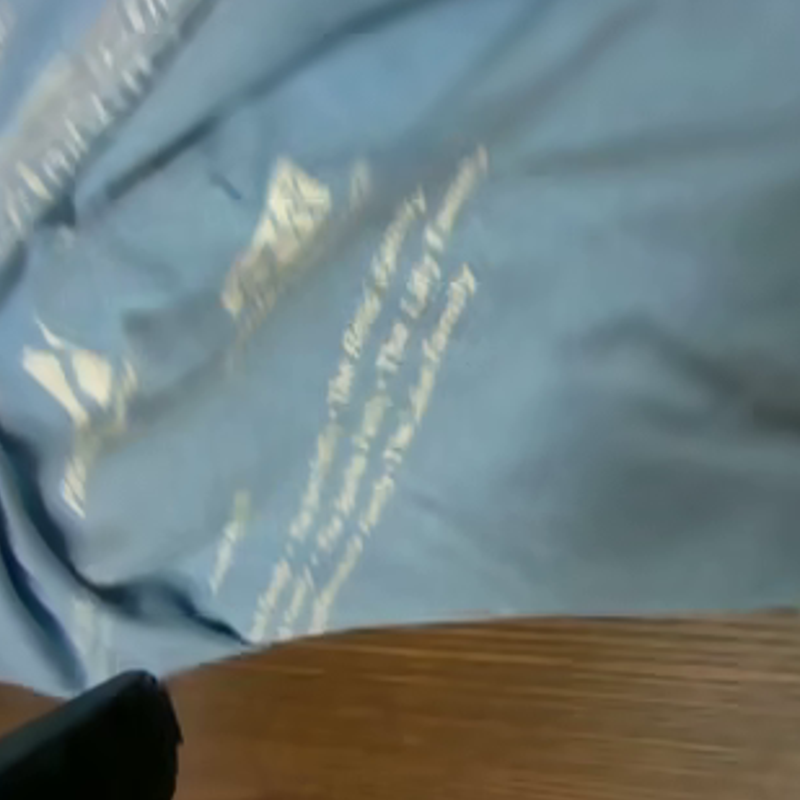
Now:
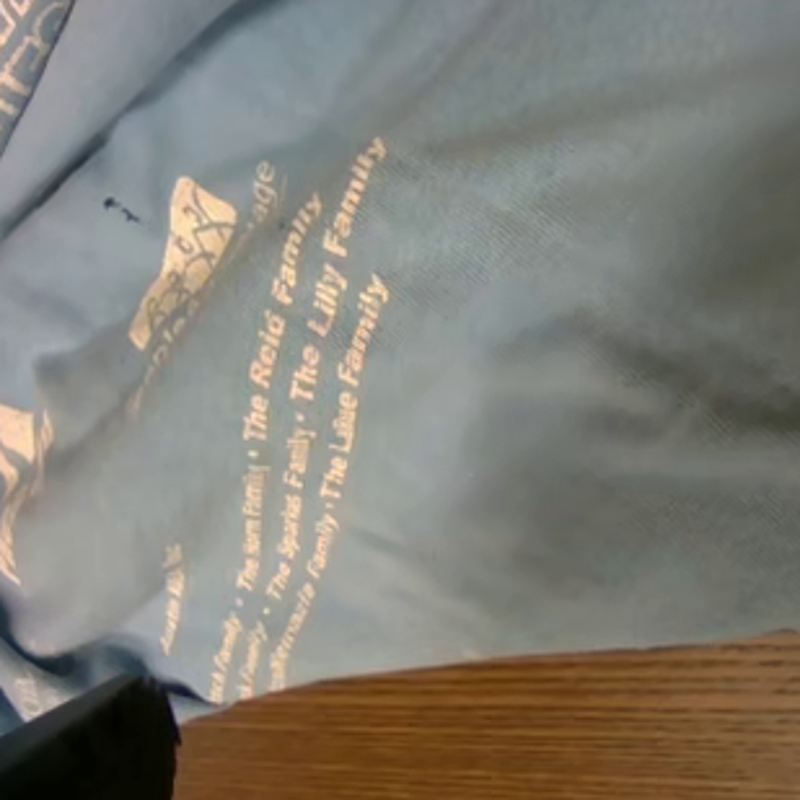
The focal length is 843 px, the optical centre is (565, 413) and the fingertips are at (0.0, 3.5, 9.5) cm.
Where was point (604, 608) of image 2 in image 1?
[629, 577]
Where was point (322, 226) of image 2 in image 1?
[425, 219]
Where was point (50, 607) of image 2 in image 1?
[113, 538]
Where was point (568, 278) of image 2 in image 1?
[634, 286]
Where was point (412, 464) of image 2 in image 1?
[474, 437]
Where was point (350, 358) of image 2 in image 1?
[435, 337]
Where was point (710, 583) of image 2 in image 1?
[730, 560]
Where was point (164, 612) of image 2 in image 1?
[217, 554]
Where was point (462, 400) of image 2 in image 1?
[528, 383]
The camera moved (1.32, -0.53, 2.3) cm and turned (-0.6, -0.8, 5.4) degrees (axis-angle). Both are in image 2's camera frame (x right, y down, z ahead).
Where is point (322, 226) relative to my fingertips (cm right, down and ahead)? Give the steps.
Match in image 1: (425, 219)
Lens distortion: small
With the camera's turn undone = (425, 219) rotated by (0.6, 0.8, -5.4) degrees = (419, 224)
Shift in x = 419 - 322 = 97 px
Pixels from centre = 419 - 565 = -146 px
Depth = (focal length * move right - pixels from centre * move ahead) / shift = (843 * 1.32 - (-146) * 2.3) / 97 = (1112.76 - (-335.8)) / 97 = 1448.56 / 97 = 14.9 cm
Right of the camera = (x - centre x) * depth / focal length = (322 - 565) * 14.9 / 843 = -4.3 cm
Down from the camera = (y - centre y) * depth / focal length = (226 - 413) * 14.9 / 843 = -3.3 cm
Offset = (right, down, depth) - fingertips = (-4.3, -3.3, 14.9) - (0.0, 3.5, 9.5) = (-4.3, -6.8, 5.4) cm
Between the fingers? no
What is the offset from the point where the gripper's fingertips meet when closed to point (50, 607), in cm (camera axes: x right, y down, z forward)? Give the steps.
Match in image 1: (113, 538)
Lens distortion: small
With the camera's turn undone = (113, 538) rotated by (0.6, 0.8, -5.4) degrees = (142, 569)
Shift in x = 142 - 50 = 92 px
Pixels from centre = 142 - 565 = -423 px
Depth = (focal length * move right - pixels from centre * move ahead) / shift = (843 * 1.32 - (-423) * 2.3) / 92 = (1112.76 - (-972.9)) / 92 = 2085.66 / 92 = 22.7 cm
Right of the camera ≈ -14.1 cm
Down from the camera ≈ 5.3 cm
Offset = (right, down, depth) - fingertips = (-14.1, 5.3, 22.7) - (0.0, 3.5, 9.5) = (-14.1, 1.8, 13.2) cm
Between the fingers? no
